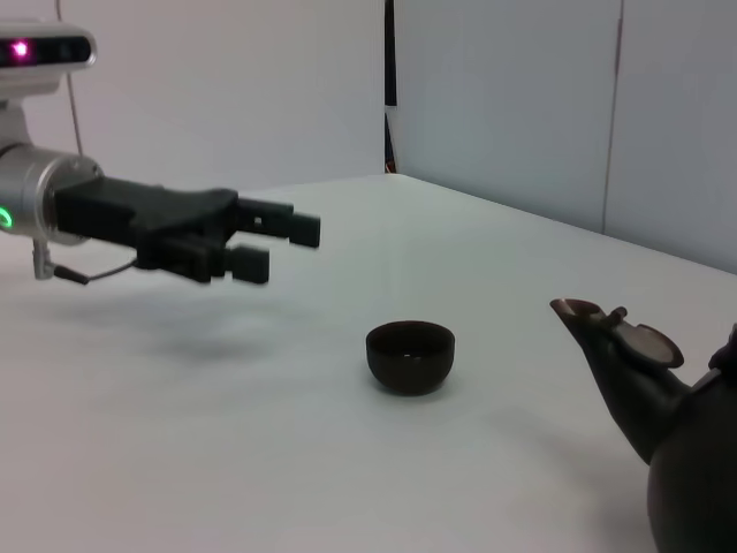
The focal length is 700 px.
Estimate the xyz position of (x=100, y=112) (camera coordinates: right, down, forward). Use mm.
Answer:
(-303, -182, 774)

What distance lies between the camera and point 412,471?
326 mm

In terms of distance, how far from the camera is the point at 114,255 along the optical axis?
651 millimetres

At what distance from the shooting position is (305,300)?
1.756ft

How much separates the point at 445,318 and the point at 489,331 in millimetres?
36

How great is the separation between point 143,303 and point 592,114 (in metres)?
0.455

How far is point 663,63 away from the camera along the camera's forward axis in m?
0.606

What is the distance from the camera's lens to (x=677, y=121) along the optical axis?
0.608 m

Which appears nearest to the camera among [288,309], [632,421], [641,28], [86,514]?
[632,421]

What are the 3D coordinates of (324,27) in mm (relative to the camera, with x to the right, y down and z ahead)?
(-65, -314, 876)

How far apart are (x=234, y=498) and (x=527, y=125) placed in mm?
578

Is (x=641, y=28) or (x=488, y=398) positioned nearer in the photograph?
(x=488, y=398)

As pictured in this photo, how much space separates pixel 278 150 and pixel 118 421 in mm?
575

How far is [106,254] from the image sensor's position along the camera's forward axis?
65.5 cm

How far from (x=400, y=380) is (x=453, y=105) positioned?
0.573 m

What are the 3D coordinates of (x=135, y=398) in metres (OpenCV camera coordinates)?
(-0.136, 0.067, 0.395)

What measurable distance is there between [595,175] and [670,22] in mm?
159

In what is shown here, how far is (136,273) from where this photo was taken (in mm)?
599

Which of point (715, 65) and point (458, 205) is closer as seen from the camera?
point (715, 65)

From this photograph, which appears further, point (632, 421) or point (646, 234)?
point (646, 234)

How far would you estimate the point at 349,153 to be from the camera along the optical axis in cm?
95.1

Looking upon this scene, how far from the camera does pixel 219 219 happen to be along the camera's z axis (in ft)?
1.348

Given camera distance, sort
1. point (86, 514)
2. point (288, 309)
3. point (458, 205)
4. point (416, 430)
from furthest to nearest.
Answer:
point (458, 205), point (288, 309), point (416, 430), point (86, 514)
